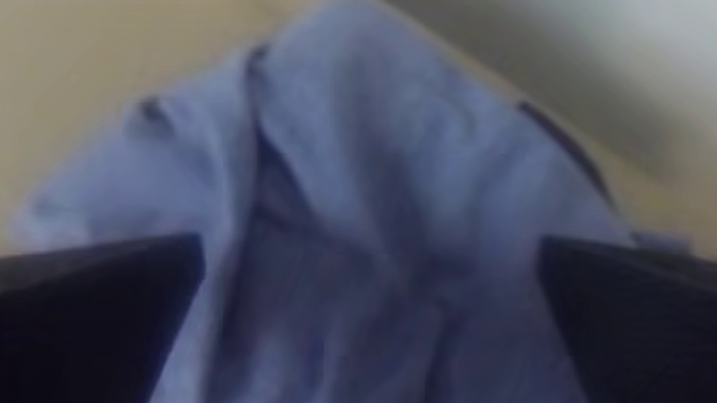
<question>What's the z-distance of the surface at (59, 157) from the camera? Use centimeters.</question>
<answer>About 18.5 cm</answer>
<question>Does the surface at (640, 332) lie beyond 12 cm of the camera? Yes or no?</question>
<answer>No</answer>
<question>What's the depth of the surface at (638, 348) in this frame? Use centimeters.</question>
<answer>About 7.1 cm</answer>
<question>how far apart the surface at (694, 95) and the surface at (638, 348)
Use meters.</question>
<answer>About 0.458 m</answer>
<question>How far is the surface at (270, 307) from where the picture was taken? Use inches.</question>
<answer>About 5.8 in</answer>
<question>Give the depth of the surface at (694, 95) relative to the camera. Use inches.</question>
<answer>About 16.7 in</answer>
